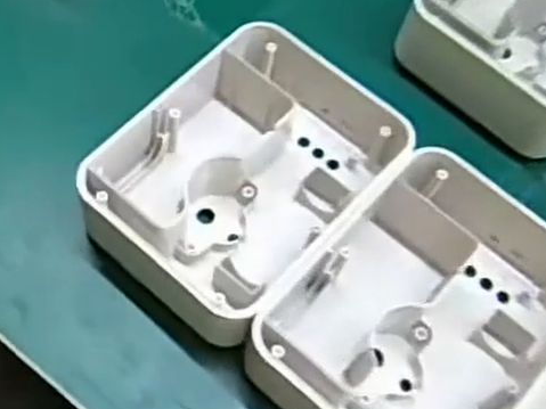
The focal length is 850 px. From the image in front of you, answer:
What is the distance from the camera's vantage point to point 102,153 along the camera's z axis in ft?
1.179

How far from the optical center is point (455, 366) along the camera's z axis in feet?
1.225

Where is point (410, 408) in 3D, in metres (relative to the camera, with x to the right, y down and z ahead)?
(0.057, 0.086, 0.367)

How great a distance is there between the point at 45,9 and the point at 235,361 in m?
0.212

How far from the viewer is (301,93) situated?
423mm

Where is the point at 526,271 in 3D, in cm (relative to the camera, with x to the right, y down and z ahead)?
(11.2, 3.0, 39.7)

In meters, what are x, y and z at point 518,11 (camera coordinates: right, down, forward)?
(0.115, -0.091, 0.423)

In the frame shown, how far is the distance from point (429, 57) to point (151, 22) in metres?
0.142

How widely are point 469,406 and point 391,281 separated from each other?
6.3 cm

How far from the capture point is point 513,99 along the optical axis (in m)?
0.407

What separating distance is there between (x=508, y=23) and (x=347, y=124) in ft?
0.299

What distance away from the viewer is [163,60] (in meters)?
0.434

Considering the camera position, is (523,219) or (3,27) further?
(3,27)

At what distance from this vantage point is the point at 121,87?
423mm

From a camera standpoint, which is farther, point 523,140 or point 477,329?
point 523,140

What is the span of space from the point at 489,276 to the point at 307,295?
0.285 feet

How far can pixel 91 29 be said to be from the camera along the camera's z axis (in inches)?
17.16

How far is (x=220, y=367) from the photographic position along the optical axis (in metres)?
0.366

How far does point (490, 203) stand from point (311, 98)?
0.319 ft

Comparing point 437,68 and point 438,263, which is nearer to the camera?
point 438,263

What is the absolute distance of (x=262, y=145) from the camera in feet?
1.334
